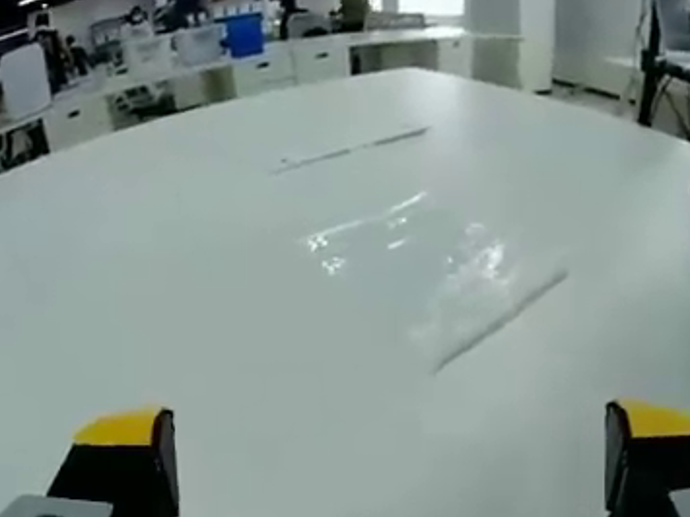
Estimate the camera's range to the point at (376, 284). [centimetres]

About 35.2 cm.

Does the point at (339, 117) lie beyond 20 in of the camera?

Yes.

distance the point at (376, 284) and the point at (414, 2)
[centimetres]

About 636.1 cm.

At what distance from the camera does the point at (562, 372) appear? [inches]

About 9.8 in.

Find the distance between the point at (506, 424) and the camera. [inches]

About 8.8 in.

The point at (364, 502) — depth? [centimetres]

About 19.5 cm.

